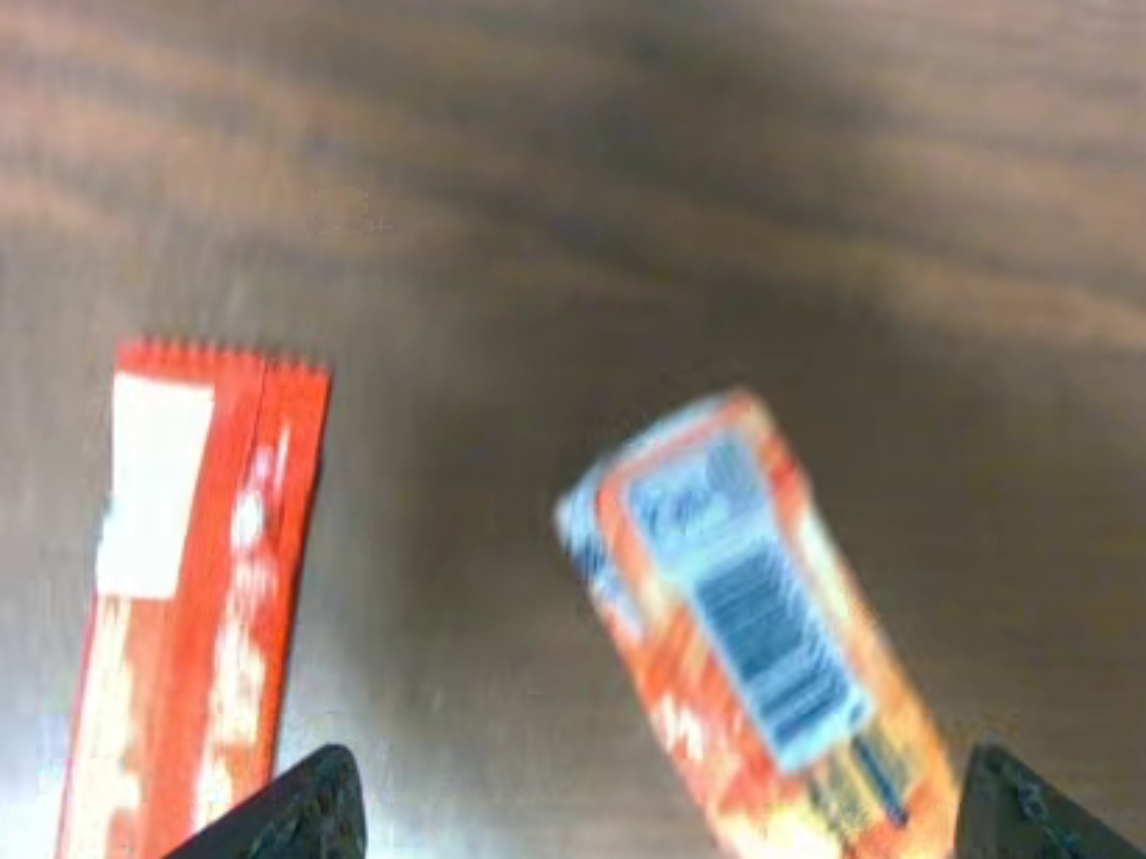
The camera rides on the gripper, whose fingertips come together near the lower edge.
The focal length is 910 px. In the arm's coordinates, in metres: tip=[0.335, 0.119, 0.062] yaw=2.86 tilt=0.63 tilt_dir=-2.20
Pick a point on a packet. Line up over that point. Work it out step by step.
Packet: pixel (770, 665)
Spot straight below the gripper: (554, 750)
Gap right in the image ~ 0.022 m
Gap up in the image ~ 0.017 m
Image right, in the arm's axes = (cos(yaw), sin(yaw)) = (cos(2.86), sin(2.86)) = (-0.961, 0.278)
Image up, in the arm's axes = (-sin(yaw), cos(yaw)) = (-0.278, -0.961)
Move = gap right * image right + gap up * image up = 0.022 * (-0.961, 0.278) + 0.017 * (-0.278, -0.961) = (-0.026, -0.010) m
Target = tip + move = (0.335, 0.119) + (-0.026, -0.010) = (0.309, 0.109) m
Length of the move = sqrt((-0.026)**2 + (-0.010)**2) = 0.028 m
Lined up to begin with (within 0.02 m)? 0.028 >= 0.02, so no
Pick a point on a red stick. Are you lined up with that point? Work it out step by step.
Red stick: pixel (191, 656)
Spot straight below the gripper: (554, 750)
Gap right in the image ~ -0.062 m
Gap up in the image ~ 0.017 m
Image right, in the arm's axes = (cos(yaw), sin(yaw)) = (cos(2.86), sin(2.86)) = (-0.961, 0.278)
Image up, in the arm's axes = (-sin(yaw), cos(yaw)) = (-0.278, -0.961)
Move = gap right * image right + gap up * image up = -0.062 * (-0.961, 0.278) + 0.017 * (-0.278, -0.961) = (0.055, -0.034) m
Target = tip + move = (0.335, 0.119) + (0.055, -0.034) = (0.390, 0.085) m
Length of the move = sqrt(0.055**2 + (-0.034)**2) = 0.065 m
Lined up (within 0.02 m)? 0.065 >= 0.02, so no
